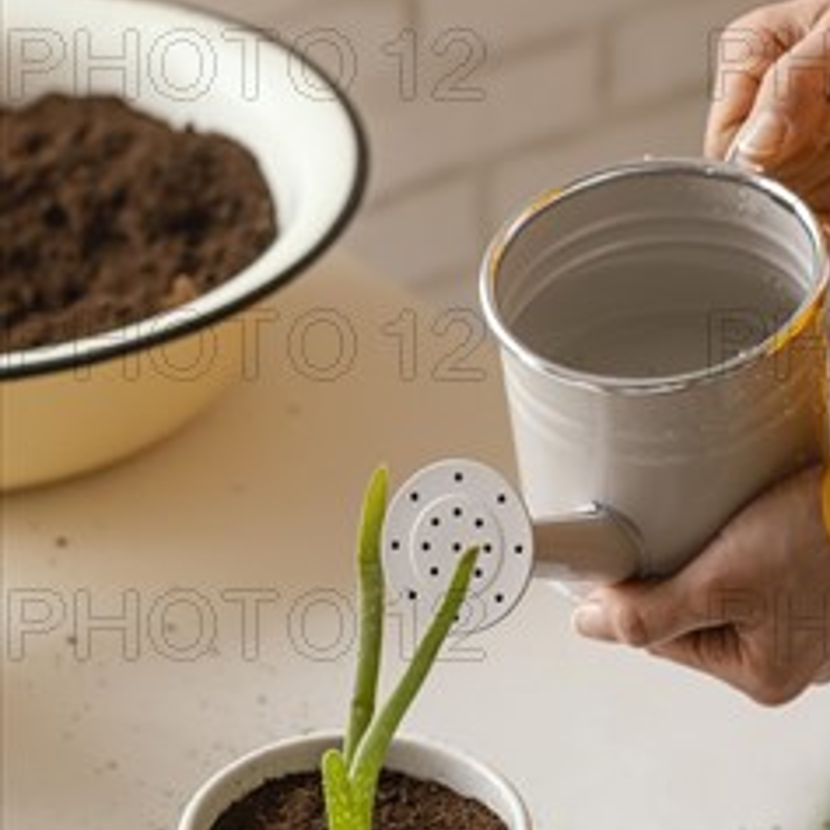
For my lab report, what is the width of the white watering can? Approximately 0.14 meters
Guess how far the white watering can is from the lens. Approximately 1.62 meters
